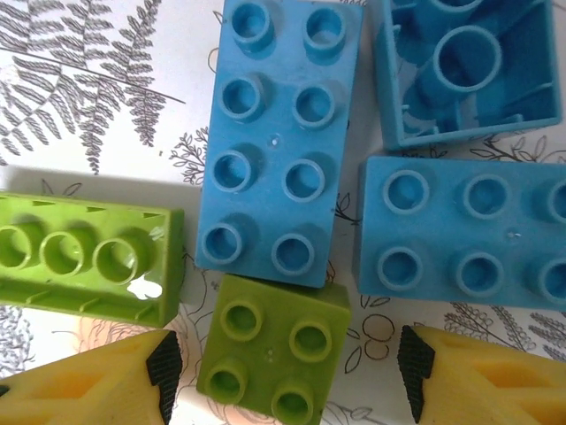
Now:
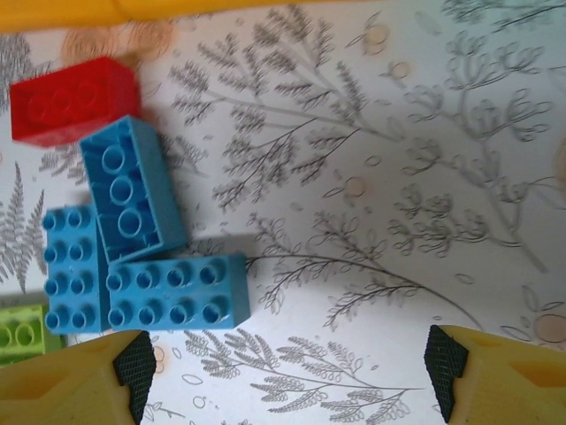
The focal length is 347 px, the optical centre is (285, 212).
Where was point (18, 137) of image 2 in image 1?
out of view
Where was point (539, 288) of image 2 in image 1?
out of view
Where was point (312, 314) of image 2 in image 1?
out of view
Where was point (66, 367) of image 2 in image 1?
on the gripper
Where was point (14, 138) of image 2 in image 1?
out of view
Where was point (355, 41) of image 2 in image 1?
out of view
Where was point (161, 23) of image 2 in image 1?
out of view
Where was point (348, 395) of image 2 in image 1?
out of view
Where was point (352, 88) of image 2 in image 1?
out of view
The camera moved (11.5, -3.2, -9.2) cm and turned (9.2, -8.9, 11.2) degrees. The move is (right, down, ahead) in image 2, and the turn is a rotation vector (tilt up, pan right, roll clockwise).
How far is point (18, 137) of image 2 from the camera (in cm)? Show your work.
Same point in image 1: out of view, so can't triangulate
Estimated depth ≈ 17.7 cm
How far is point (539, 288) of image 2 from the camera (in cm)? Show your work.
Same point in image 1: out of view, so can't triangulate
Estimated depth ≈ 13.3 cm
